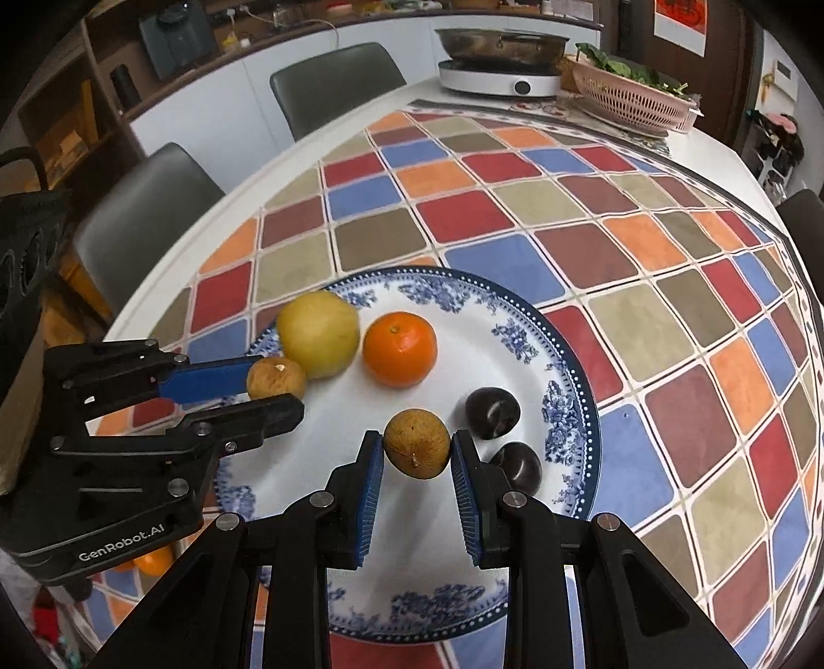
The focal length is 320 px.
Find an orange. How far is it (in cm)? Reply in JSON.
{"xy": [399, 345], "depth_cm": 15.6}
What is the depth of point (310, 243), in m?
0.259
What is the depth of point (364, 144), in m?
0.360
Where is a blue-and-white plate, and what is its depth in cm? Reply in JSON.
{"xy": [418, 588], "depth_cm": 11.9}
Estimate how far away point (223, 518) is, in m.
0.065
